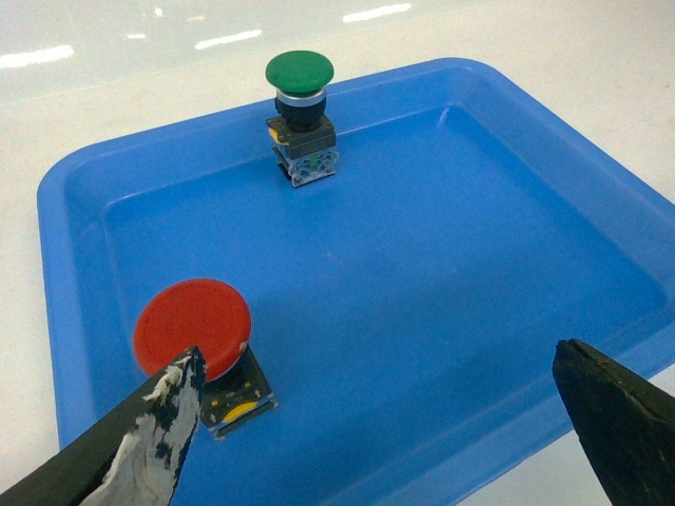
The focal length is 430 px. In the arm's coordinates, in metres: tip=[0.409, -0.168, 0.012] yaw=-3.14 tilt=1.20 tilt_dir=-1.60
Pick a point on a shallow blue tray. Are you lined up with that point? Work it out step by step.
Shallow blue tray: pixel (85, 274)
Where the gripper would land if lowered straight down: (351, 462)
Gap right in the image ~ -0.131 m
Gap up in the image ~ 0.083 m
Image right, in the arm's axes = (cos(yaw), sin(yaw)) = (cos(-3.14), sin(-3.14)) = (-1.000, -0.002)
Image up, in the arm's axes = (-sin(yaw), cos(yaw)) = (0.002, -1.000)
Move = gap right * image right + gap up * image up = -0.131 * (-1.000, -0.002) + 0.083 * (0.002, -1.000) = (0.131, -0.083) m
New position = tip + move = (0.409, -0.168) + (0.131, -0.083) = (0.540, -0.251) m
Distance to move = sqrt(0.131**2 + (-0.083)**2) = 0.155 m
Lined up (within 0.02 m)? 0.155 >= 0.02, so no
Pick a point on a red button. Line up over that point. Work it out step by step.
Red button: pixel (192, 328)
Where the gripper would land if lowered straight down: (351, 462)
Gap right in the image ~ -0.056 m
Gap up in the image ~ 0.025 m
Image right, in the arm's axes = (cos(yaw), sin(yaw)) = (cos(-3.14), sin(-3.14)) = (-1.000, -0.002)
Image up, in the arm's axes = (-sin(yaw), cos(yaw)) = (0.002, -1.000)
Move = gap right * image right + gap up * image up = -0.056 * (-1.000, -0.002) + 0.025 * (0.002, -1.000) = (0.056, -0.025) m
New position = tip + move = (0.409, -0.168) + (0.056, -0.025) = (0.465, -0.193) m
Distance to move = sqrt(0.056**2 + (-0.025)**2) = 0.061 m
Already lined up (within 0.02 m)? 0.061 >= 0.02, so no
